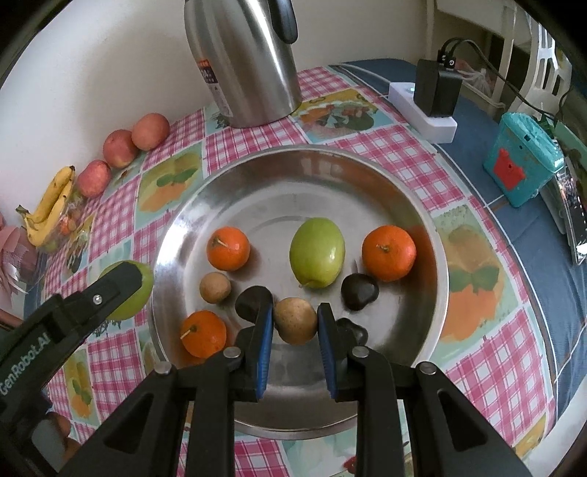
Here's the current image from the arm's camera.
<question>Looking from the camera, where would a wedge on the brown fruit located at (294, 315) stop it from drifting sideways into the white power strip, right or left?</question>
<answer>Right</answer>
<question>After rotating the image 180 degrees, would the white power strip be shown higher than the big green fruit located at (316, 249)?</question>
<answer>No</answer>
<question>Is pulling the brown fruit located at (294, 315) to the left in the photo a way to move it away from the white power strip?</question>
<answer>Yes</answer>
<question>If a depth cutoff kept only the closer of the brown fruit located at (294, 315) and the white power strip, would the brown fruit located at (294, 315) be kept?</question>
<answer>Yes</answer>
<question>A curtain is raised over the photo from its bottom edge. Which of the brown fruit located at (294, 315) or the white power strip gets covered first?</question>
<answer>The brown fruit</answer>
